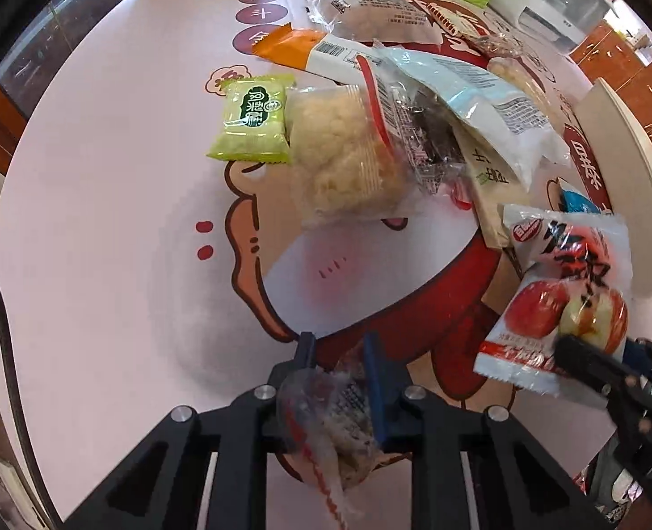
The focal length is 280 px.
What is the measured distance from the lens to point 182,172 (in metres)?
0.141

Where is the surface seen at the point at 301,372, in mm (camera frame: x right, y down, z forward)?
(-8, 36, 88)

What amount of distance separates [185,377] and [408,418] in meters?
0.107

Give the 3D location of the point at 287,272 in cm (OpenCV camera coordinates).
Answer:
(-1.9, 0.4, 13.5)

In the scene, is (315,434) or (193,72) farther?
(193,72)

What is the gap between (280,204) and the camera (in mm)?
143

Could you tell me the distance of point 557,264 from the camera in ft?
0.346

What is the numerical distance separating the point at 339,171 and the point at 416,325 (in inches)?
3.44

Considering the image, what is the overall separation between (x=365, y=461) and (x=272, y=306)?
0.273 ft

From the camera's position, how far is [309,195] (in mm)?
131

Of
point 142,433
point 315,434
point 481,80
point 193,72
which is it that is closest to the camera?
point 315,434

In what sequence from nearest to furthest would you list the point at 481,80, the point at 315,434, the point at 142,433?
the point at 315,434, the point at 142,433, the point at 481,80

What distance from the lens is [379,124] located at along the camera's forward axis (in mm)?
110

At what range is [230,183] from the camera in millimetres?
142

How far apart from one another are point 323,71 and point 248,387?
0.684 ft

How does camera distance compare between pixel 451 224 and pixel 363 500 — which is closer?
pixel 363 500

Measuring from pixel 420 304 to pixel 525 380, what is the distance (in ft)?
0.238

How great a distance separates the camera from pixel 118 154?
139 millimetres

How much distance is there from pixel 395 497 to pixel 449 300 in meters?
0.121

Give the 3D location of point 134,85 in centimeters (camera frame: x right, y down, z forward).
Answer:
(-16.6, -15.5, 15.4)

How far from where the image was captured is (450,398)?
0.129m

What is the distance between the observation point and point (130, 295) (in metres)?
0.122
